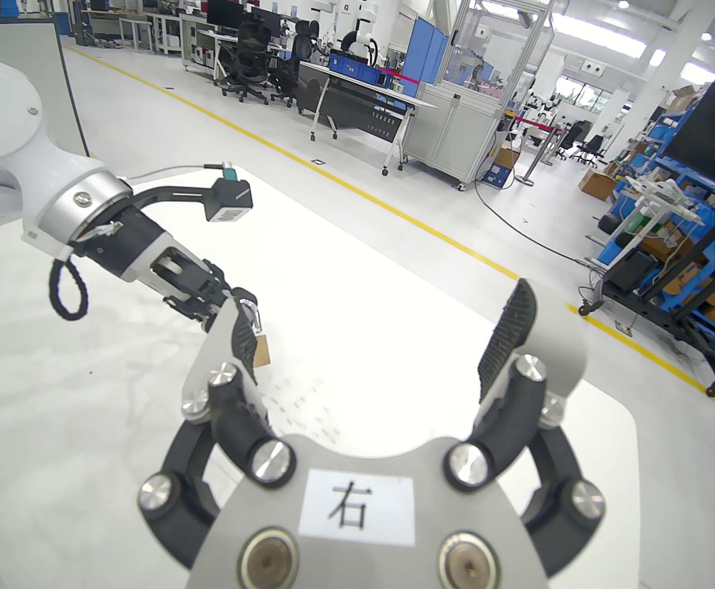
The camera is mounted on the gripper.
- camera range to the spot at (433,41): 17.2 ft
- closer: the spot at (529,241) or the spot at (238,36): the spot at (529,241)
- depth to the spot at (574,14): 15.1 ft
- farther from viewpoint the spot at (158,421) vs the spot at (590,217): the spot at (590,217)
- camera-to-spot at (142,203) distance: 0.7 ft
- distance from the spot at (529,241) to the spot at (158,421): 10.5 ft
